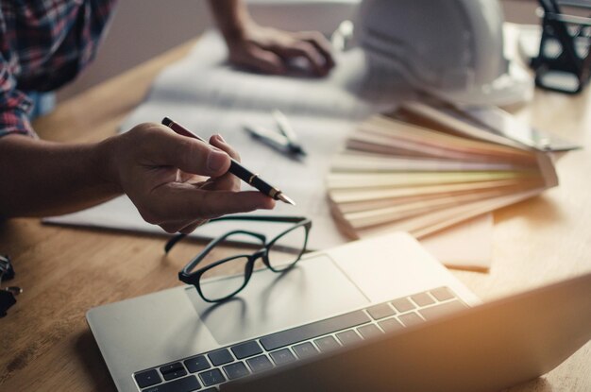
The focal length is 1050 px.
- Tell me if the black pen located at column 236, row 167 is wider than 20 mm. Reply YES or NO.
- NO.
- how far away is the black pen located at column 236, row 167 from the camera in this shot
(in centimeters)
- Approximately 88.2 cm.
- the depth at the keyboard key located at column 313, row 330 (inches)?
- The keyboard key located at column 313, row 330 sits about 34.6 in away.
